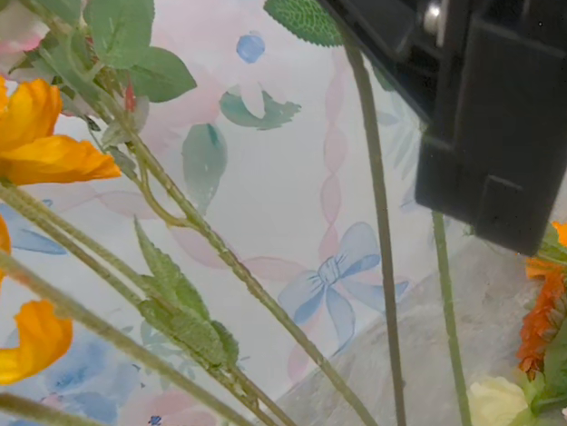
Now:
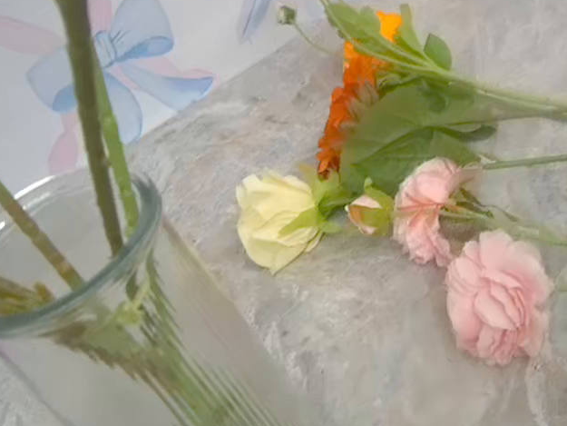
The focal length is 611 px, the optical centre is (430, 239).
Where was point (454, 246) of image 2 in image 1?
out of view
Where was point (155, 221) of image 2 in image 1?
out of view
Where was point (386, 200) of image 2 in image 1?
out of view
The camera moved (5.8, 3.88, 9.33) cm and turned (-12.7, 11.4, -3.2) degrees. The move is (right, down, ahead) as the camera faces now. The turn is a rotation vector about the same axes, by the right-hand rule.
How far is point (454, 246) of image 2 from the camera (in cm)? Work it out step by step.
In image 1: out of view, so can't triangulate
Estimated depth ≈ 41.6 cm
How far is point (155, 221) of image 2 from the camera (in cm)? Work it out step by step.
In image 1: out of view, so can't triangulate
Estimated depth ≈ 19.3 cm
